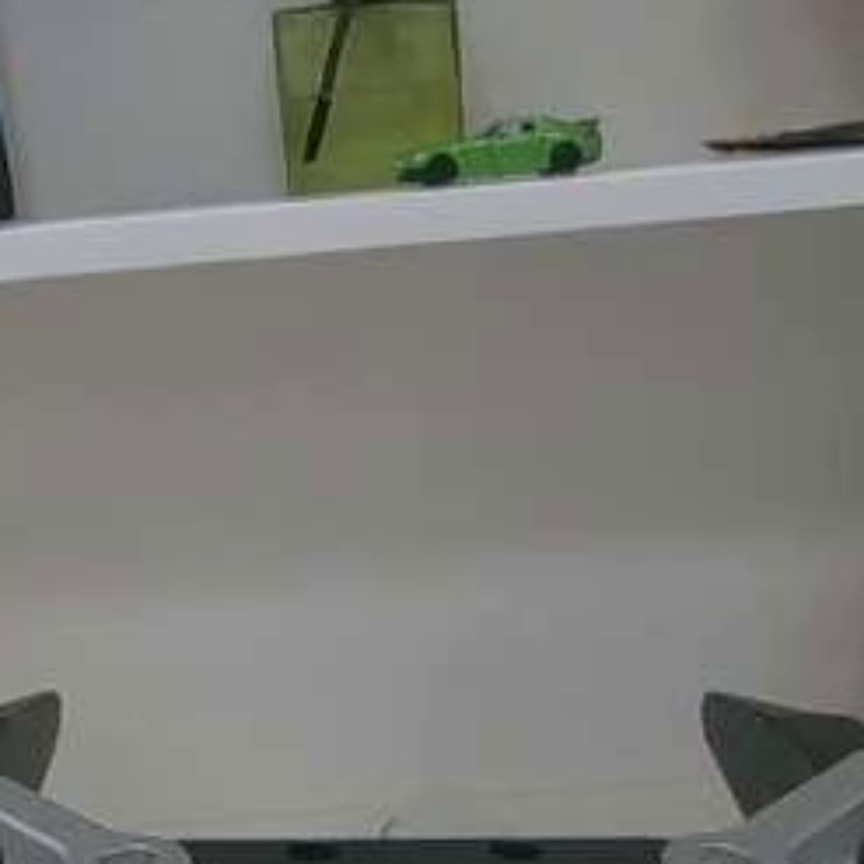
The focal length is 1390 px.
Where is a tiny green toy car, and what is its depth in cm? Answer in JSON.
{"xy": [512, 148], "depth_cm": 53.4}
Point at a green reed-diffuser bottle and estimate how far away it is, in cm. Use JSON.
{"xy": [365, 61], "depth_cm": 66.6}
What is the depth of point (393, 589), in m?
0.747
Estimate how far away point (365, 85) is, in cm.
66.8
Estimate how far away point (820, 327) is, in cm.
72.3
